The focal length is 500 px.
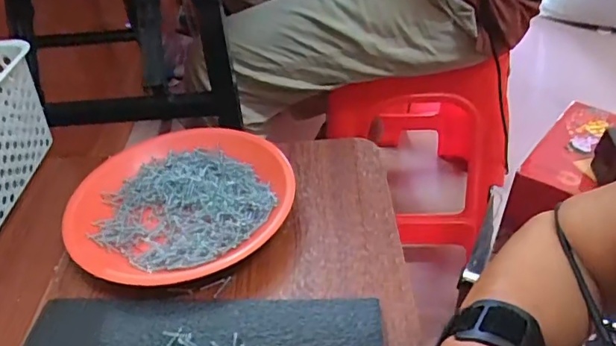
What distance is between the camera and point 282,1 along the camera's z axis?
69.1cm

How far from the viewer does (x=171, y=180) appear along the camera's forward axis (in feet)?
1.527

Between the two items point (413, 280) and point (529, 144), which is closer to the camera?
point (413, 280)

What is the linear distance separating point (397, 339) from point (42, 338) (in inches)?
9.87

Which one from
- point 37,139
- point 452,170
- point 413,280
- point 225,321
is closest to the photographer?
point 225,321

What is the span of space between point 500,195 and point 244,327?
1.749 feet

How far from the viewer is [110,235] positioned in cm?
42.8

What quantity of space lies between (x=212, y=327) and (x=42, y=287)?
0.519 feet

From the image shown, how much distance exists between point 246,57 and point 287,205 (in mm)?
397

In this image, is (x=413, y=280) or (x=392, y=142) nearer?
(x=413, y=280)

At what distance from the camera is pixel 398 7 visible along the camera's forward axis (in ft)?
2.043

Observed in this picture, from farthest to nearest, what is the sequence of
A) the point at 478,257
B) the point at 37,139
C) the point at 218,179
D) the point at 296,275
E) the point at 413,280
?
the point at 413,280 → the point at 478,257 → the point at 37,139 → the point at 218,179 → the point at 296,275

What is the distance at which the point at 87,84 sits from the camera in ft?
4.549

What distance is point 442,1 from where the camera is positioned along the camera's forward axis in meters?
0.632

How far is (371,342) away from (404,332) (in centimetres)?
3.2

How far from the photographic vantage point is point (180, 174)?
467 millimetres

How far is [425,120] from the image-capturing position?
1179 mm

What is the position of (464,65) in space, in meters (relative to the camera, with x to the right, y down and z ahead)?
(0.237, -0.161, 0.754)

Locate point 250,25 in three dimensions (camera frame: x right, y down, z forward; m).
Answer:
(-0.083, -0.214, 0.726)

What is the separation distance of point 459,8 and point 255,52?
0.299 metres

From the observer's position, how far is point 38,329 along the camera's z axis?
362 millimetres

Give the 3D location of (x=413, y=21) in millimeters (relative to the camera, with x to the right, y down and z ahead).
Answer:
(139, -199, 660)

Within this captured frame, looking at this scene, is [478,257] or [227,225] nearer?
[227,225]
